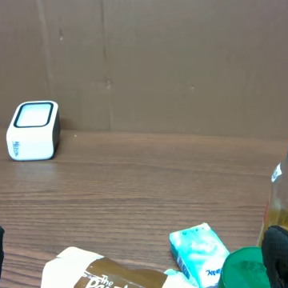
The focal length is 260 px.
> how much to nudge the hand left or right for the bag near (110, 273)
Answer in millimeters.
Left: 27mm
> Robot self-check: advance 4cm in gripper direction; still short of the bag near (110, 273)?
Yes
